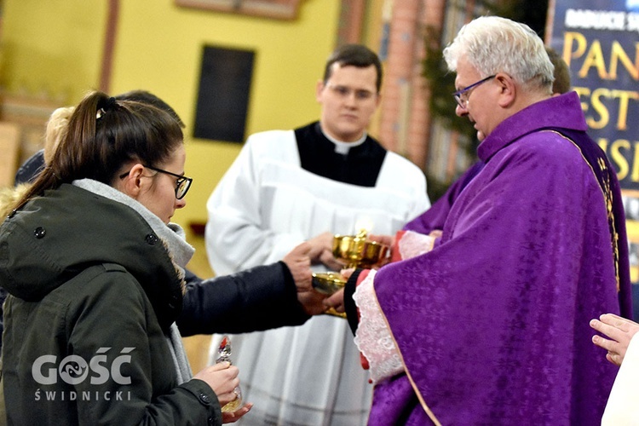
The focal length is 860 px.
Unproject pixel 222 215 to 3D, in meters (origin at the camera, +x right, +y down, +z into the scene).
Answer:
(-0.43, 0.01, 3.86)

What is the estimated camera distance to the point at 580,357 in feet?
8.32

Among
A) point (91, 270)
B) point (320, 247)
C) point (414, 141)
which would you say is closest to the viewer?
point (91, 270)

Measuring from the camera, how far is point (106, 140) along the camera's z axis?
189 centimetres

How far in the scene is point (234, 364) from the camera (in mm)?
3820

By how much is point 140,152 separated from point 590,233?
1.37 metres

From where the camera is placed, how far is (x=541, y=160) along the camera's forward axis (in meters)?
2.52

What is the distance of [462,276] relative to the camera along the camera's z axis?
2500mm

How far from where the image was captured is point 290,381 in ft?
12.2

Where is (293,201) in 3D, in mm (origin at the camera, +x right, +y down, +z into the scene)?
(-118, -52, 3910)

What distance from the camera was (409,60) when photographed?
763 cm

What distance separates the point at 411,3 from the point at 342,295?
5.11 meters

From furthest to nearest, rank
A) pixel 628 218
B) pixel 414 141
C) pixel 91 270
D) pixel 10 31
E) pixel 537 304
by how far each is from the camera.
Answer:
pixel 10 31 > pixel 414 141 > pixel 628 218 > pixel 537 304 > pixel 91 270

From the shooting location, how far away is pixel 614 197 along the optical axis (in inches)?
110

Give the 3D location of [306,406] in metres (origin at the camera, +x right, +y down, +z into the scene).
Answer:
(-0.06, 0.83, 3.71)

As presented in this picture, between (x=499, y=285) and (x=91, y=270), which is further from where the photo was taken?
(x=499, y=285)

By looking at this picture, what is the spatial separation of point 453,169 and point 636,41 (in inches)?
86.2

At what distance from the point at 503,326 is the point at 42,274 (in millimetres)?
1324

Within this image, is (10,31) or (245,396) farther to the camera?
(10,31)

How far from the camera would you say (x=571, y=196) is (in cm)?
250

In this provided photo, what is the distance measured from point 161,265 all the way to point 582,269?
1.33 meters

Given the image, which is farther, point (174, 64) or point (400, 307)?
point (174, 64)

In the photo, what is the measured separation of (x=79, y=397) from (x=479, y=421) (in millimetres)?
1227
